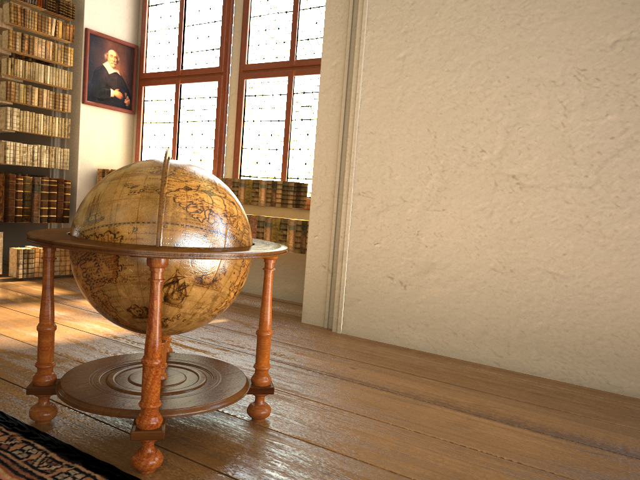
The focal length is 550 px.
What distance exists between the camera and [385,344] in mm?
5042

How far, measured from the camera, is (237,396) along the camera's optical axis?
2788 mm

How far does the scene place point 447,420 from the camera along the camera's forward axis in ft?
10.8

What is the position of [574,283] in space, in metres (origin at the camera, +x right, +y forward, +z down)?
(1.93, 4.22, 0.25)

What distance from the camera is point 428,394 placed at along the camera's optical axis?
3746 mm

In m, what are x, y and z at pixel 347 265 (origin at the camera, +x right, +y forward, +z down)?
(0.26, 5.27, 0.14)

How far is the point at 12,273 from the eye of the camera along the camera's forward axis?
6.78m

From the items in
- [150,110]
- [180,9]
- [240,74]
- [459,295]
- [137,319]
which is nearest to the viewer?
[137,319]

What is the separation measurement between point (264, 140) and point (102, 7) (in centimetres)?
310

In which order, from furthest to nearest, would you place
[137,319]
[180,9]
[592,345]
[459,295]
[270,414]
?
[180,9]
[459,295]
[592,345]
[270,414]
[137,319]

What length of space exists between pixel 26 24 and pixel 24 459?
6.19m

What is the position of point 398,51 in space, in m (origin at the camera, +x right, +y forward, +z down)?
(0.70, 4.93, -1.77)

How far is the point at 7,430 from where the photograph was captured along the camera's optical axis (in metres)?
2.66

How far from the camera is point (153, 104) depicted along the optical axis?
8.04 meters

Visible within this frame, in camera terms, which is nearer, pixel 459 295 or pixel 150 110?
pixel 459 295

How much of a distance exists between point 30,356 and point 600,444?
12.2 ft

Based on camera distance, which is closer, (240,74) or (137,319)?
(137,319)

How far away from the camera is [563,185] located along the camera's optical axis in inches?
167

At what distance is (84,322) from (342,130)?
2.97m

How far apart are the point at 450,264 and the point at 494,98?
4.62 ft

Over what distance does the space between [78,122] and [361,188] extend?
453cm

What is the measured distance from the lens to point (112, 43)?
7.81 meters

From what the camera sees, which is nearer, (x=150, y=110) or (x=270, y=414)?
(x=270, y=414)
